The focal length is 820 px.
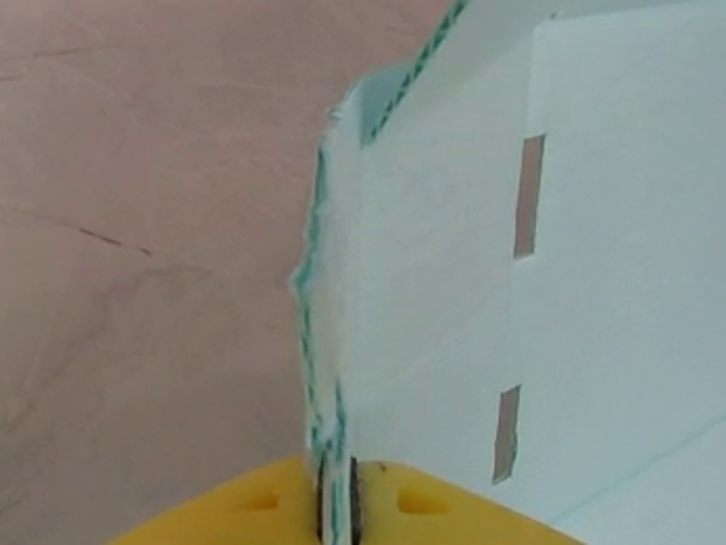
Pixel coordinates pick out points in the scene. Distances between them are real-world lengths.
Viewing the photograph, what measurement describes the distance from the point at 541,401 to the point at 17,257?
0.375 feet

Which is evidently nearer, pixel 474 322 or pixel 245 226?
pixel 474 322

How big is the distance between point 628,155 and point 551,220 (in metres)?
0.02

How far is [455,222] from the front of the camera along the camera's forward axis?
0.11 meters

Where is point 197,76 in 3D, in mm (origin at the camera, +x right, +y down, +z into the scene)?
(-46, -54, 220)

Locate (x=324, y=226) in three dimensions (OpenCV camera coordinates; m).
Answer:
(-0.004, -0.005, 0.090)

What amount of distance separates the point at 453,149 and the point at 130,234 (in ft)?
0.34

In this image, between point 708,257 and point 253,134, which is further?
point 253,134

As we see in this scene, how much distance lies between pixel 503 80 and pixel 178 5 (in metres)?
0.15

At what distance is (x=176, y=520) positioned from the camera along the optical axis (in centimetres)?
7.7

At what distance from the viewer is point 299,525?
0.08m

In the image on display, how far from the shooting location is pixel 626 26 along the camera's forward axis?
0.12 meters

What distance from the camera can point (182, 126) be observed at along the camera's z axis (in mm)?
210

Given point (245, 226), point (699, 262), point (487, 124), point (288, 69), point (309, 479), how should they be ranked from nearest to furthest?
point (309, 479), point (487, 124), point (699, 262), point (245, 226), point (288, 69)

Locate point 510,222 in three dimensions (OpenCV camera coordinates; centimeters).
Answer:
(2.2, -0.8, 12.3)

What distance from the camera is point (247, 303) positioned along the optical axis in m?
0.19

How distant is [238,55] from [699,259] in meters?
0.14

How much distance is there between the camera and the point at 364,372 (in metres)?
0.11

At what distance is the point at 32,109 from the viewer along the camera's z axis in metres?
0.20

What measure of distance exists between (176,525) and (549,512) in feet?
0.34

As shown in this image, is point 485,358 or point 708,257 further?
point 708,257

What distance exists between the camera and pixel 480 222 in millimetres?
117

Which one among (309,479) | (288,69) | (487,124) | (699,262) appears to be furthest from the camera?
(288,69)
